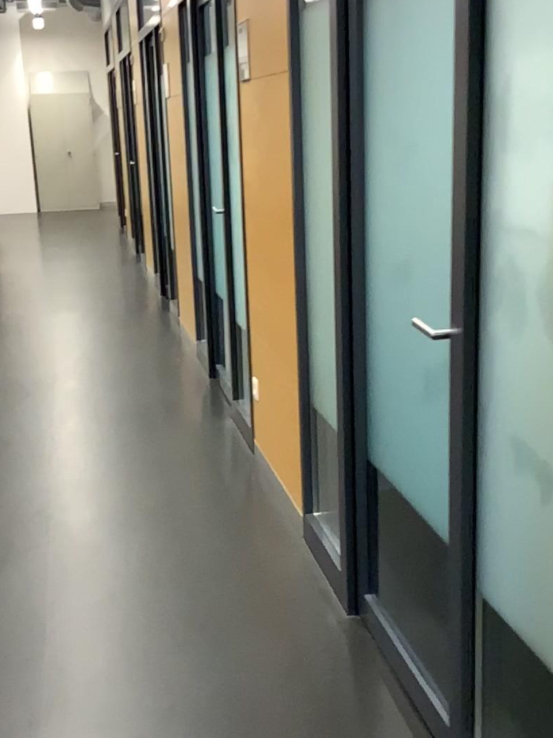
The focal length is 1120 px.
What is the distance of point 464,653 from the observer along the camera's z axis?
2894 mm

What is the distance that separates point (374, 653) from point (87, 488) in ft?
5.73

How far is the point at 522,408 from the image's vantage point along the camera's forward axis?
2.00 metres

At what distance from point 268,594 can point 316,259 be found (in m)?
1.05

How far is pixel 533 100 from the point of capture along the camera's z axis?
6.19 ft

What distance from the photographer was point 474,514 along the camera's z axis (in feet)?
7.32

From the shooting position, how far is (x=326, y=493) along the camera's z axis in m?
3.44

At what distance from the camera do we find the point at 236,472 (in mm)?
4650

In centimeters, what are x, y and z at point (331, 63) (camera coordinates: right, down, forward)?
(14, -80, 298)

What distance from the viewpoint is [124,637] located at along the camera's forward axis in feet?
10.5

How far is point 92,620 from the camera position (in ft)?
10.8

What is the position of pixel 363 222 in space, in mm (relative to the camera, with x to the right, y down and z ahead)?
(241, -404, 3147)

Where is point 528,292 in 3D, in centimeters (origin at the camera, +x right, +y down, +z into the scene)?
(43, -13, 196)

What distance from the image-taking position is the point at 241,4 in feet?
13.4
